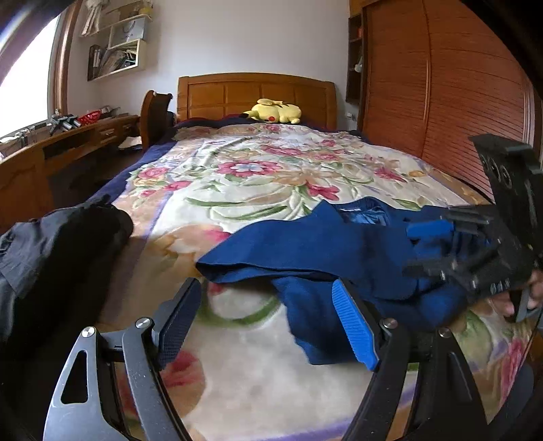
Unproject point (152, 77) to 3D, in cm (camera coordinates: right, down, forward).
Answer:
(-95.6, -127.1, 123.1)

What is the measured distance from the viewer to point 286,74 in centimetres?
145.3

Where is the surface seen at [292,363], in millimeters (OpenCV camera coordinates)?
(22, 114, 149)

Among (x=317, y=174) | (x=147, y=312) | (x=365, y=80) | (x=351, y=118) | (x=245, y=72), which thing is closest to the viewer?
(x=147, y=312)

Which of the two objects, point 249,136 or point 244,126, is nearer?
point 249,136

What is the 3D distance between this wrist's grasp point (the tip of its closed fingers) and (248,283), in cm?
11.2

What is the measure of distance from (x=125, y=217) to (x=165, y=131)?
3.834 feet

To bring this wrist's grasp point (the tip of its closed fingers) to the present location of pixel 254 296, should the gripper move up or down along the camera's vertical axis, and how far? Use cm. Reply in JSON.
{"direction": "down", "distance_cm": 4.0}

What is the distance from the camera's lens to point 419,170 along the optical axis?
0.677 metres

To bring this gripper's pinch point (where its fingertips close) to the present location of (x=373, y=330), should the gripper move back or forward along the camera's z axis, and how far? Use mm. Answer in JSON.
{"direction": "back", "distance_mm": 64}

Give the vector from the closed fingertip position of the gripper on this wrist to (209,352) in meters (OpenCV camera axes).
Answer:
(-0.049, 0.074, 0.024)

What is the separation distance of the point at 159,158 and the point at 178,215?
52.4 cm

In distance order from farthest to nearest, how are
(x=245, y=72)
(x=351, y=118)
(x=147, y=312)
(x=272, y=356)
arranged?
(x=351, y=118) → (x=245, y=72) → (x=147, y=312) → (x=272, y=356)

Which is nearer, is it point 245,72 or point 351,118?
point 245,72

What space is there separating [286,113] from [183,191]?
1261 mm

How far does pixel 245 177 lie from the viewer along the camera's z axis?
0.533 metres

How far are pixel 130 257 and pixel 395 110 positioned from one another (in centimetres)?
155.1

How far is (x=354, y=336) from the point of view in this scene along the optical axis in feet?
0.256

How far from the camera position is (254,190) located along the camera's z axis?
18.09 inches

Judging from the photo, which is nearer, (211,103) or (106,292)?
(106,292)

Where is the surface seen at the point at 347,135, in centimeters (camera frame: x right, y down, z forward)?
(63.3, -72.4, 143.2)

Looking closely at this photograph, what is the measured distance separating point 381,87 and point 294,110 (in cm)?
71.0

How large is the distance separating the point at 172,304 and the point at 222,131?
4.388ft

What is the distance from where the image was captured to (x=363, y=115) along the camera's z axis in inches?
54.29

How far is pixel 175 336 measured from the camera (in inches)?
2.89

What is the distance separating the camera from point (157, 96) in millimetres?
846

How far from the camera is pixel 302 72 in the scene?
1457 millimetres
